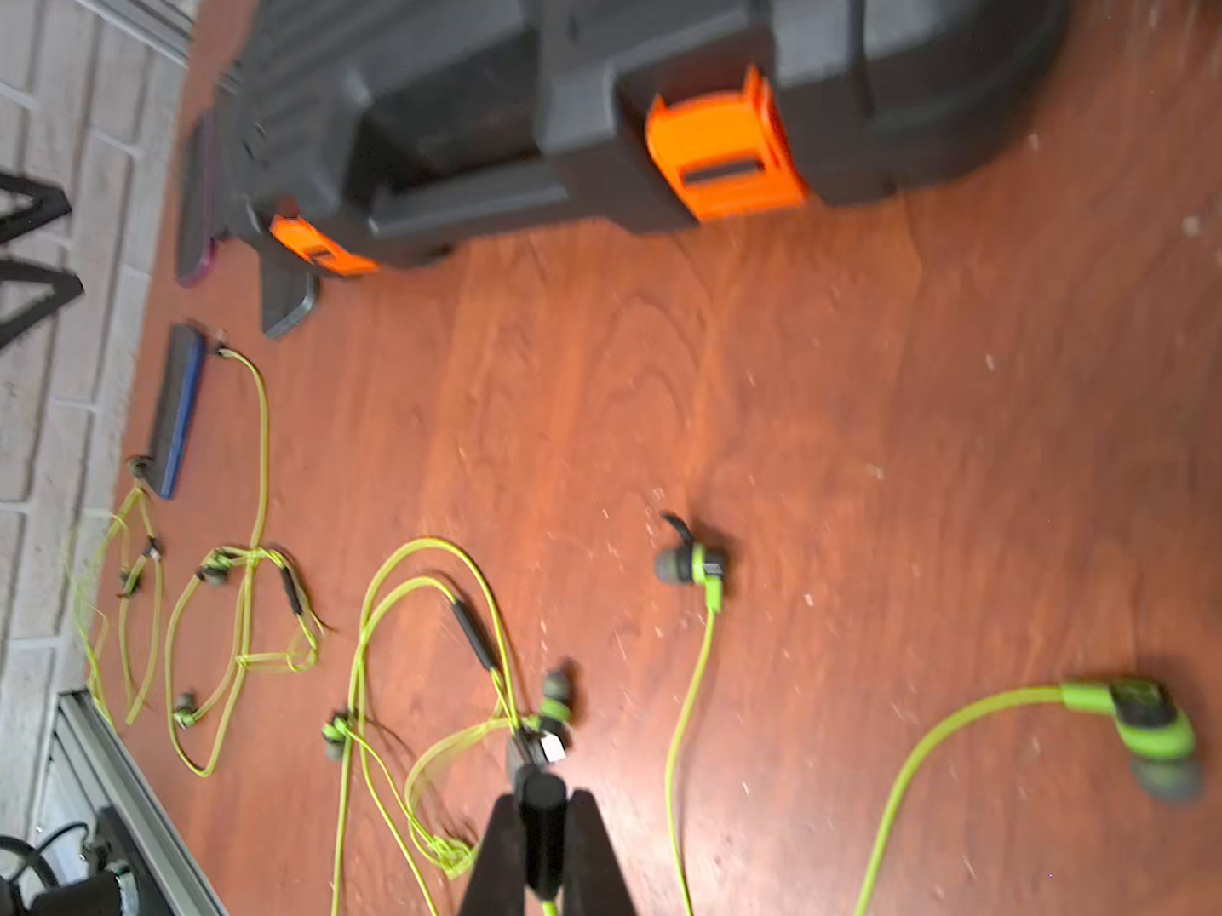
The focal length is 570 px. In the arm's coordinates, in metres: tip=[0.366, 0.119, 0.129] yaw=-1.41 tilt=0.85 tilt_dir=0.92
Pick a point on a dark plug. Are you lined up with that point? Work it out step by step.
Dark plug: at (543, 831)
Going straight down, the gripper lands at: (773, 704)
Offset right in the picture ≈ 0.007 m (measured in the arm's xy plane; from this camera angle, the point appears left of the landing spot)
Offset up in the picture ≈ 0.005 m (measured in the arm's xy plane; from this camera angle, the point appears below the landing spot)
Picture right, in the arm's axes = (cos(yaw), sin(yaw)) = (cos(-1.41), sin(-1.41)) = (0.160, -0.987)
Picture up, in the arm's axes = (-sin(yaw), cos(yaw)) = (0.987, 0.160)
Move = offset right * picture right + offset up * picture up = 0.007 * (0.160, -0.987) + 0.005 * (0.987, 0.160) = (0.006, -0.006) m
New position = tip + move = (0.366, 0.119) + (0.006, -0.006) = (0.372, 0.113) m
Distance to move = sqrt(0.006^2 + (-0.006)^2) = 0.008 m
Lined up (within 0.02 m)? 0.008 < 0.02, so yes
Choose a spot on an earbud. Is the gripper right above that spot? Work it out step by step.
Earbud: at (688, 563)
Going straight down, the gripper lands at: (773, 704)
Offset right in the picture ≈ -0.024 m
Offset up in the picture ≈ 0.042 m
Picture right, in the arm's axes = (cos(yaw), sin(yaw)) = (cos(-1.41), sin(-1.41)) = (0.160, -0.987)
Picture up, in the arm's axes = (-sin(yaw), cos(yaw)) = (0.987, 0.160)
Move = offset right * picture right + offset up * picture up = -0.024 * (0.160, -0.987) + 0.042 * (0.987, 0.160) = (0.038, 0.030) m
New position = tip + move = (0.366, 0.119) + (0.038, 0.030) = (0.404, 0.149) m
Distance to move = sqrt(0.038^2 + 0.030^2) = 0.048 m
Lined up (within 0.02 m)? 0.048 >= 0.02, so no
